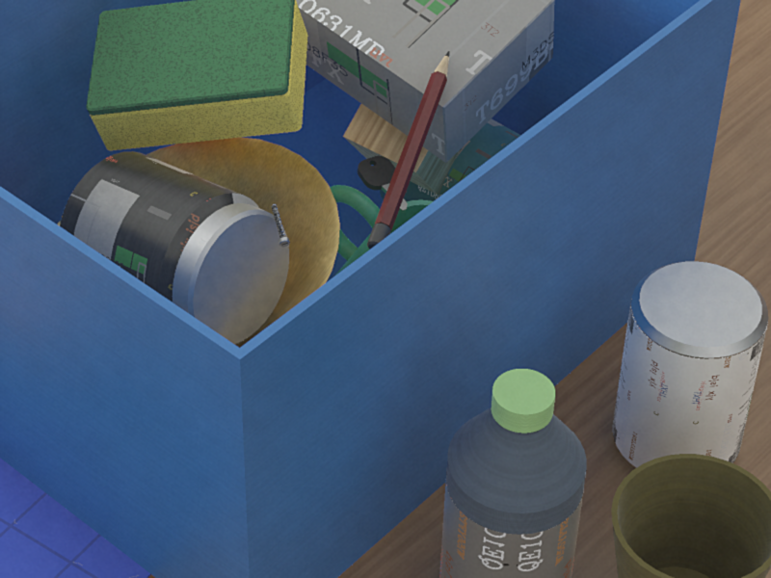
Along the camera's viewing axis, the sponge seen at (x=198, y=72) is 106.8 cm out.
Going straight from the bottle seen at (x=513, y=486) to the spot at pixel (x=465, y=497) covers 2.7 cm.
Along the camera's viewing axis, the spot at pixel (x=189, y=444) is 95.8 cm out.
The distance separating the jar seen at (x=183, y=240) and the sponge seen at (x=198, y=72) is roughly 10.6 cm.
